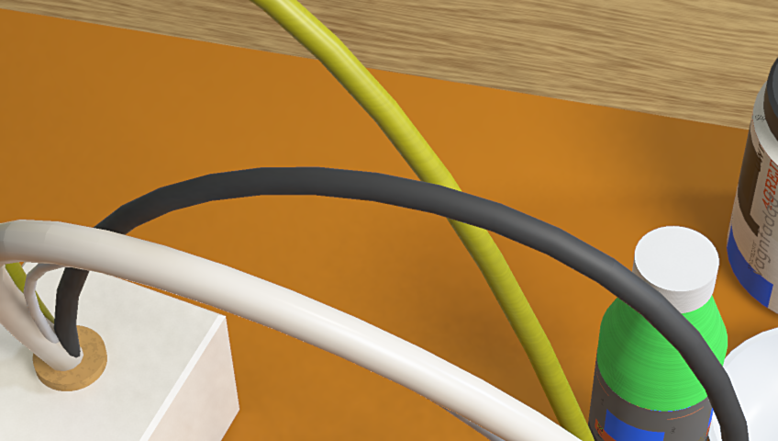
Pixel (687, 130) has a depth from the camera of 87.5 centimeters.
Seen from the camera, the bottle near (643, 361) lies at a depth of 64.5 centimeters.
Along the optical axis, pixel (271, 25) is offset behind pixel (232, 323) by 102.0 centimeters.
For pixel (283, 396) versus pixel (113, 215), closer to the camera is pixel (113, 215).
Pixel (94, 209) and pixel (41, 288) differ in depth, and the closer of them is pixel (41, 288).
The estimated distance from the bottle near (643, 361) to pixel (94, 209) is 31.8 centimeters.
